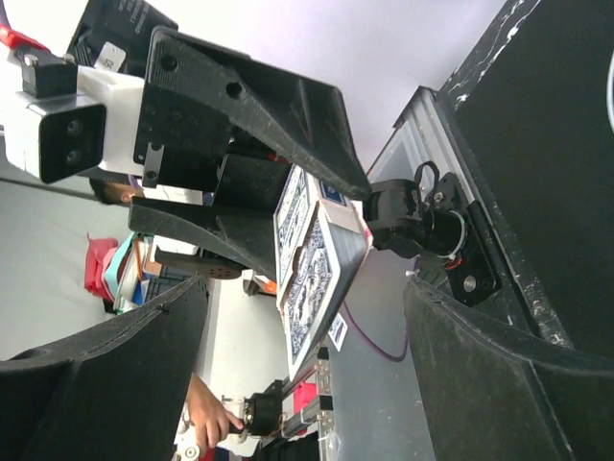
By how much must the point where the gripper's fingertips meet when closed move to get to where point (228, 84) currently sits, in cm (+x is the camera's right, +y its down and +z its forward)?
(-3.6, -9.2, 3.0)

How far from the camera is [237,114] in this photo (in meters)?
0.185

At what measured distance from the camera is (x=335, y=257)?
0.134 metres

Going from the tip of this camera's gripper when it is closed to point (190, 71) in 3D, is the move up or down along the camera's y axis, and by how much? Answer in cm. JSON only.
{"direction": "up", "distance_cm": 9.7}

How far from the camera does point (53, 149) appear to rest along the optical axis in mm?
186

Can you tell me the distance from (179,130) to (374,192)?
0.297m

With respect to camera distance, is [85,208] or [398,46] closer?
[398,46]

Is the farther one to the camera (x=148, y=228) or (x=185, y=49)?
(x=148, y=228)

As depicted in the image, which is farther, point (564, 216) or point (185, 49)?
point (564, 216)

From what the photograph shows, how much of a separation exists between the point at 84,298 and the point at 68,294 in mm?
102

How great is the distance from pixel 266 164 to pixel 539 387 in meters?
0.203

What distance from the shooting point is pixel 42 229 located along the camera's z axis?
8.566 ft

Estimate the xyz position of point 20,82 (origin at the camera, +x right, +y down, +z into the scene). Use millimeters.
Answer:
(-135, -72, 175)

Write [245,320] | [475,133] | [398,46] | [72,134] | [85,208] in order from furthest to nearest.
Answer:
[85,208]
[245,320]
[398,46]
[475,133]
[72,134]

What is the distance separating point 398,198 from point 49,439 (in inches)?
16.73

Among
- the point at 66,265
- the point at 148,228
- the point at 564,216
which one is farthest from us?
the point at 66,265

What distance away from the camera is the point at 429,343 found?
0.116m

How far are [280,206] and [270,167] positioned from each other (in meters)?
0.027

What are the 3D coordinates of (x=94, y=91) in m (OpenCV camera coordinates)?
(-0.113, -0.076, 0.197)

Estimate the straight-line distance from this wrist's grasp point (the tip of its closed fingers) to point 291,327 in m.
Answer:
0.028

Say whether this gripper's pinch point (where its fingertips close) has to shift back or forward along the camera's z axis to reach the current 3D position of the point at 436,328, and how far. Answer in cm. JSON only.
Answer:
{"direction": "back", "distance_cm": 3.9}

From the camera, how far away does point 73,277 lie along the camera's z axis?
2.508m

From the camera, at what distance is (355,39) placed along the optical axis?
1.990 feet

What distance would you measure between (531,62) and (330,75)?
0.317m

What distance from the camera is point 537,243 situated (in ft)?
1.304

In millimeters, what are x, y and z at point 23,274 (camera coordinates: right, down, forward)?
(-1850, 259, 2422)

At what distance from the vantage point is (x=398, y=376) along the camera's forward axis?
587 mm
